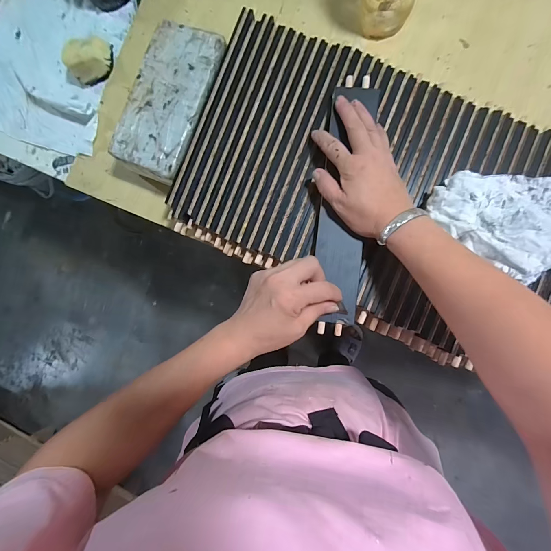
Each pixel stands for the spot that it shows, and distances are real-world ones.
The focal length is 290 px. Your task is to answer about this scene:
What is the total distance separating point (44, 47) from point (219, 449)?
2.265ft

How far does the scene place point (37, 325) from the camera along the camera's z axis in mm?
1438

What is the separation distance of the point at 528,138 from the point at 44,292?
182.2 centimetres

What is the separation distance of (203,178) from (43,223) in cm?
149.7

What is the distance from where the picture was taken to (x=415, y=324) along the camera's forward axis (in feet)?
1.131

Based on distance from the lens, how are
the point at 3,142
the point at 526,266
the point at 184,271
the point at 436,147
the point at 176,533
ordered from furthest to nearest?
the point at 184,271 → the point at 3,142 → the point at 436,147 → the point at 526,266 → the point at 176,533

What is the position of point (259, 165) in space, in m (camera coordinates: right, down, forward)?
(-0.021, -0.145, 0.376)

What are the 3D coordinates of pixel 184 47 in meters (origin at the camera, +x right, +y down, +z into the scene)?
(-0.122, -0.306, 0.383)

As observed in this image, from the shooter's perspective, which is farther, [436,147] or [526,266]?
[436,147]

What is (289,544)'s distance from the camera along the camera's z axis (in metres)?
0.165

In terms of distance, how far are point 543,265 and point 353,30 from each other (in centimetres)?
41.6

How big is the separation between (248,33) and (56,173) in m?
0.380

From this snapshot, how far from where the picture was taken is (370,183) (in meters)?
0.304

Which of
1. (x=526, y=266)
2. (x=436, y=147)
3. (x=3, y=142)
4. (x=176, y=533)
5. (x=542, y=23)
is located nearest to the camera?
(x=176, y=533)

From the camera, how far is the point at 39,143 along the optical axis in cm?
49.3

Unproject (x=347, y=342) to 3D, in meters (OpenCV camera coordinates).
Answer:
(0.299, 0.280, 1.188)

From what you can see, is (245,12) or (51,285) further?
(51,285)

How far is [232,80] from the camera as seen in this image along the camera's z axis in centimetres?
38.6

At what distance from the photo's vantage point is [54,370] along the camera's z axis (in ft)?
4.532

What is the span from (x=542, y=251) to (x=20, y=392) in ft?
6.266

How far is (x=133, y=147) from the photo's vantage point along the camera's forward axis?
0.385m

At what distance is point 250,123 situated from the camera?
0.381m
